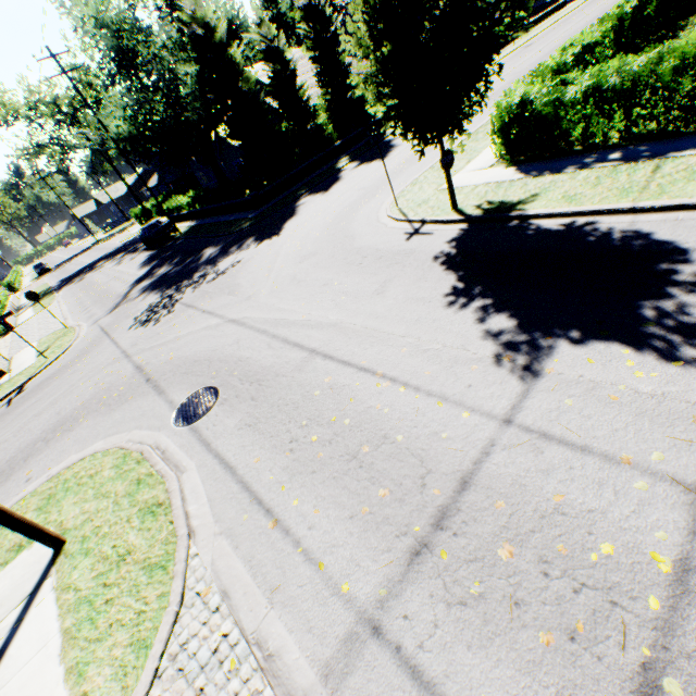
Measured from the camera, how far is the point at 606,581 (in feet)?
9.60

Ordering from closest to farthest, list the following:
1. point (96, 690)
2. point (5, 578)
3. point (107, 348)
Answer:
point (96, 690), point (5, 578), point (107, 348)

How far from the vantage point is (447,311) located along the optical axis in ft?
21.6

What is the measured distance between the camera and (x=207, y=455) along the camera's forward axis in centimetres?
625

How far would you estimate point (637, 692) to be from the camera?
244cm

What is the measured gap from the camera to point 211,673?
3.56 meters

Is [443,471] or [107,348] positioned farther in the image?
[107,348]

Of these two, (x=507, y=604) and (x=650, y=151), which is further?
(x=650, y=151)

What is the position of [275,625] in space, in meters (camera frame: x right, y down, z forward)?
(-0.76, 2.93, 3.67)

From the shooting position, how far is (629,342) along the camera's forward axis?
4559 millimetres

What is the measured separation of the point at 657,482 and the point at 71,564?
7812 mm

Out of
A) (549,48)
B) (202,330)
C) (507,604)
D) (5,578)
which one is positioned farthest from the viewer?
(549,48)

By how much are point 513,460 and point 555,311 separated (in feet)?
9.04

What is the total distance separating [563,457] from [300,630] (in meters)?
3.31

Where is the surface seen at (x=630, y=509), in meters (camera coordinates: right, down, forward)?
(2.62, 1.50, 3.23)

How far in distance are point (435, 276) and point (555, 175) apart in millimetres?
4525

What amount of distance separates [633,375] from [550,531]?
223cm

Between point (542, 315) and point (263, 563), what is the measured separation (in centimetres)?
533

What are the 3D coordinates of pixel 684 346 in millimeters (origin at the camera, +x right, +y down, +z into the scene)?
(4073, -20, 4211)

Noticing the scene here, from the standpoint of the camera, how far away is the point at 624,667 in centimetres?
254

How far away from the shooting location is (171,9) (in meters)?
21.4

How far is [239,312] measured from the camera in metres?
10.6

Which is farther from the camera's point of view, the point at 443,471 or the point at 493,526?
the point at 443,471
